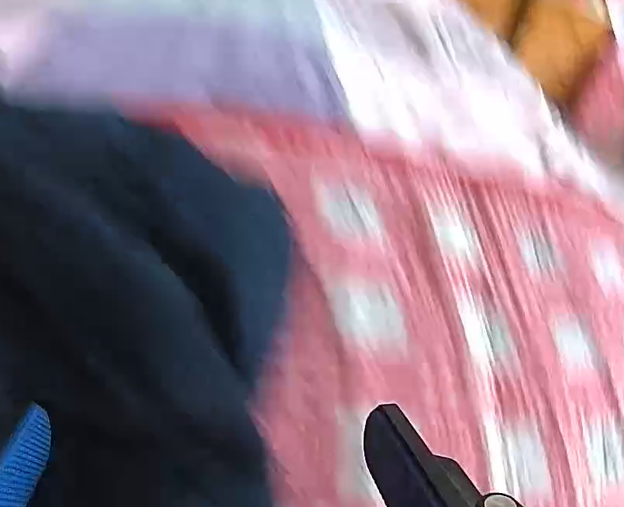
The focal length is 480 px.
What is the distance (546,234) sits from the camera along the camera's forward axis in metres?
0.37

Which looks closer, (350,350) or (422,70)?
(350,350)

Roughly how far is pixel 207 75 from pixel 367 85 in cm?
15.9

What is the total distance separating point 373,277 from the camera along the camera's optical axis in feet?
0.90

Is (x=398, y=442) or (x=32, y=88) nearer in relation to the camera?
(x=398, y=442)

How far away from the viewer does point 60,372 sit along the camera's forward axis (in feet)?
0.48

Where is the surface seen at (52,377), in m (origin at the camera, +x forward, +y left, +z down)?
(0.146, 0.089, 0.043)

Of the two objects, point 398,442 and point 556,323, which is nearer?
point 398,442

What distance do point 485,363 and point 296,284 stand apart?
0.384ft

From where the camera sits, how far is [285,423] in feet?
0.66

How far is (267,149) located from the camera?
33.7cm

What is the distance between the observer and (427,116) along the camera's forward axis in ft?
1.46

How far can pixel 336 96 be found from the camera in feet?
1.39

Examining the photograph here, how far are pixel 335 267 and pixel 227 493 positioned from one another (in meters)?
0.15

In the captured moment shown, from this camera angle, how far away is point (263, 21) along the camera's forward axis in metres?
0.52

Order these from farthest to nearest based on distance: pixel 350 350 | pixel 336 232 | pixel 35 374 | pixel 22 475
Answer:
pixel 336 232 > pixel 350 350 > pixel 35 374 > pixel 22 475

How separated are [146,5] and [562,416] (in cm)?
59.1

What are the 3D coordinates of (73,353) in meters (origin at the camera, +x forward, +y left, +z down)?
(0.152, 0.084, 0.036)

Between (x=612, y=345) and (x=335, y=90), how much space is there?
321mm

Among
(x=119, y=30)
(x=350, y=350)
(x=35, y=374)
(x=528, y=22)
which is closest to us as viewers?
(x=35, y=374)

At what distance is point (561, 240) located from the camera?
36.7 centimetres

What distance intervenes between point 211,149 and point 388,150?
0.14m

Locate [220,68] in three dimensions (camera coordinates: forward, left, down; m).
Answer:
(0.411, 0.078, -0.170)
